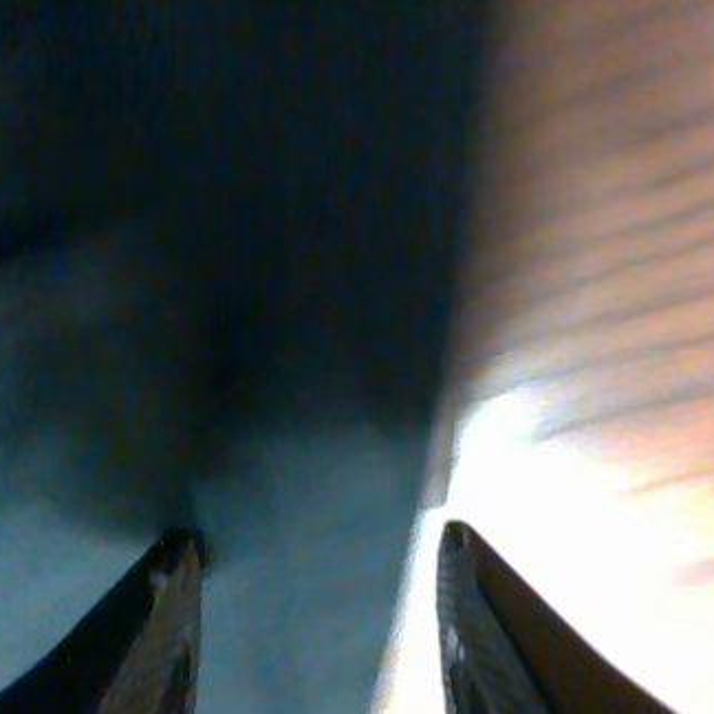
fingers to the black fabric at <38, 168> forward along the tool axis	1.4 cm
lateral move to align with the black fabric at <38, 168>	3.3 cm to the left
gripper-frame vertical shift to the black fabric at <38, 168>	5.2 cm up
